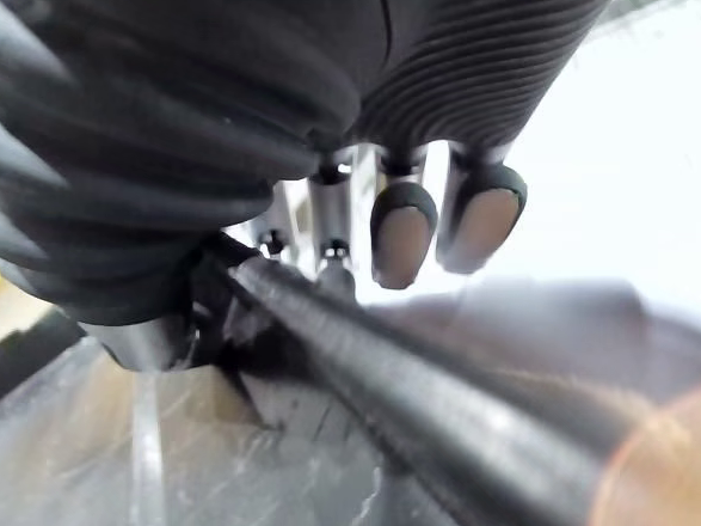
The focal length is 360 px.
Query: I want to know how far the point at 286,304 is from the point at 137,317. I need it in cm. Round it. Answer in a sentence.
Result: The distance of the point at 286,304 from the point at 137,317 is about 3 centimeters.
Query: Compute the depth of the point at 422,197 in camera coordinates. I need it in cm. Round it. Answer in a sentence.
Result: From the viewpoint of this photo, the point at 422,197 is 10 centimeters away.
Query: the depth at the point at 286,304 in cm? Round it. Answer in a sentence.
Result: The depth at the point at 286,304 is 8 centimeters.
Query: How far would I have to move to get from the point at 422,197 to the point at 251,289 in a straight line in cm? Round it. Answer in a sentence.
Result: The estimated distance from the point at 251,289 to the point at 422,197 is 5 centimeters.
